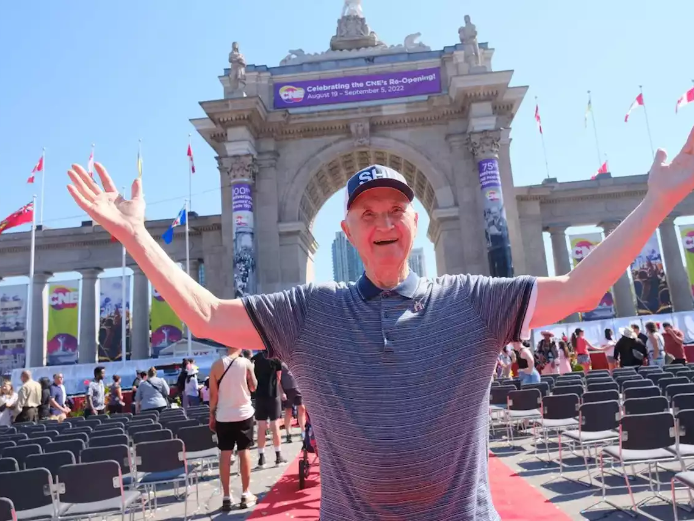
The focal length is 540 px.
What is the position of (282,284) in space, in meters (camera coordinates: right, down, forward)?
(-3.69, 1.36, 30.96)

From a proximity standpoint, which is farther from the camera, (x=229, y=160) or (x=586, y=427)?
(x=229, y=160)

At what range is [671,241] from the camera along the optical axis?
3490 cm

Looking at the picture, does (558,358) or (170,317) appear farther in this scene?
(170,317)

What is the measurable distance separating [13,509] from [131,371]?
21477mm

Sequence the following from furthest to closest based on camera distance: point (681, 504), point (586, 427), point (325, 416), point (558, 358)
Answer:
point (558, 358)
point (586, 427)
point (681, 504)
point (325, 416)

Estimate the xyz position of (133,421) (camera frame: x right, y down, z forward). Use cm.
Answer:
(-424, 321, 1089)

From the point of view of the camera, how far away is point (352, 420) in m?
1.65

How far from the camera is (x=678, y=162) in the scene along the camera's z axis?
1.75 metres

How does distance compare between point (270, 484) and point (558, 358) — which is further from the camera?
point (558, 358)

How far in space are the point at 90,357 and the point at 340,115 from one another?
2287 cm

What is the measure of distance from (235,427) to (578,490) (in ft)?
15.8

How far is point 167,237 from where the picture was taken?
31611 millimetres

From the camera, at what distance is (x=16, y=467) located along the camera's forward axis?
22.4 ft

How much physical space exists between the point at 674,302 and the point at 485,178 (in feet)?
52.9

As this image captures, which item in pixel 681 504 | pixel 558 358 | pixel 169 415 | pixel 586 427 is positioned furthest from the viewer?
pixel 558 358

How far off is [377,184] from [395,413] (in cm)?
78

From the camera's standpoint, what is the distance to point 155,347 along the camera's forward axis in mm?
36226

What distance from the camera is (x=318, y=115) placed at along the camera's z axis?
32.0 meters

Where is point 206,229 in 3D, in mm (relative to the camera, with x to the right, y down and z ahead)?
(-9361, -2033, 36192)

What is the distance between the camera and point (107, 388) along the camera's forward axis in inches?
929

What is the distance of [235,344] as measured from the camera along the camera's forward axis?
5.68 feet

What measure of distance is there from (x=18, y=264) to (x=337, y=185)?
914 inches
